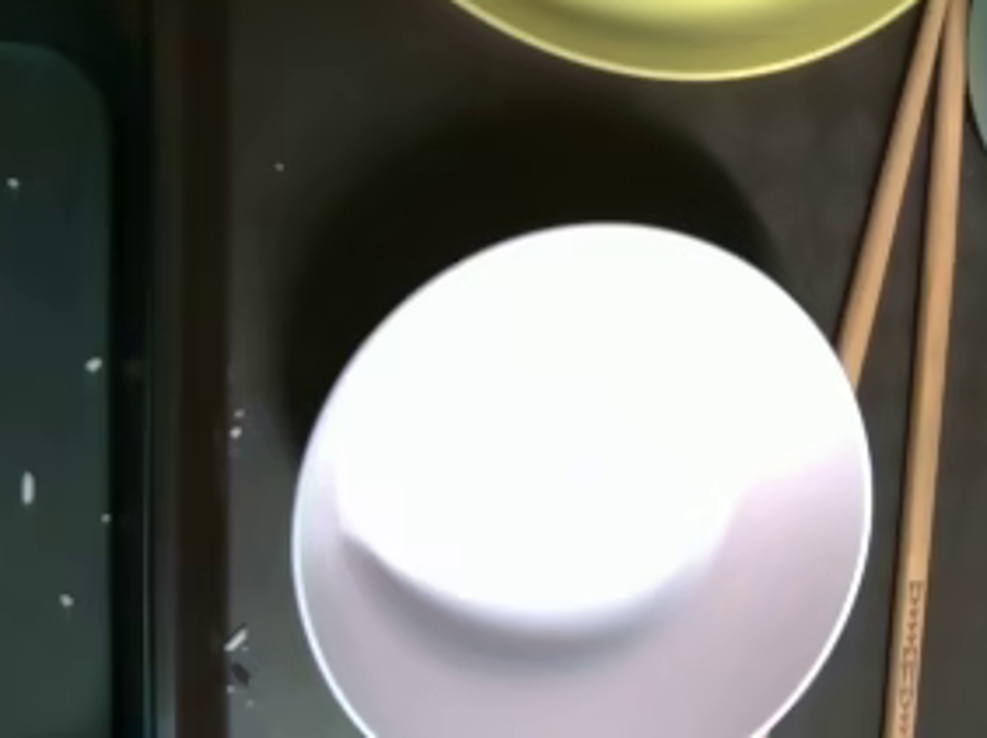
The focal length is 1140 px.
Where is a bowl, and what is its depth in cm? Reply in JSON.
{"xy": [582, 515], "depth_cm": 26.8}
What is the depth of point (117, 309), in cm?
23.2
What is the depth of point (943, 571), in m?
0.308
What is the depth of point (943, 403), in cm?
29.8
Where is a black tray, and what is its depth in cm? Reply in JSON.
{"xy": [425, 141], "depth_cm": 24.4}
